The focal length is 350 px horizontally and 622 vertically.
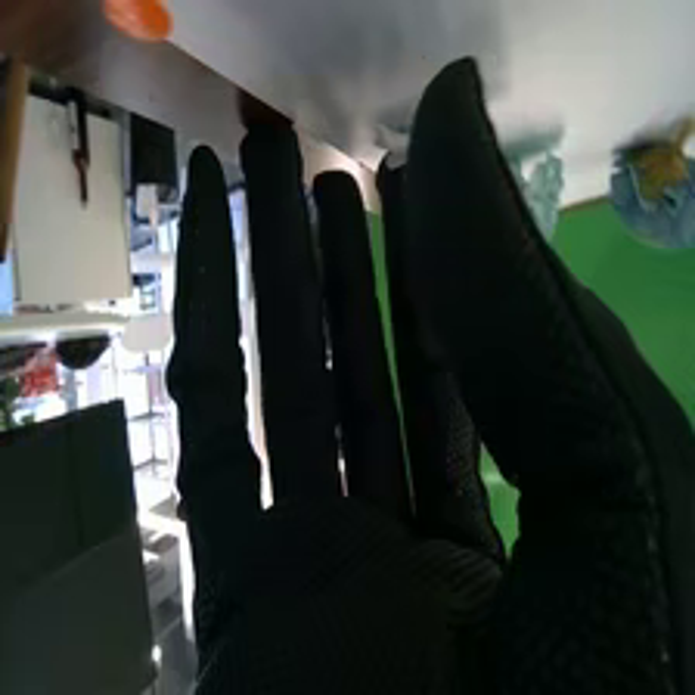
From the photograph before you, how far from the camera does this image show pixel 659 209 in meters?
0.170

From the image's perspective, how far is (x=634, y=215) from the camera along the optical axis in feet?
0.587
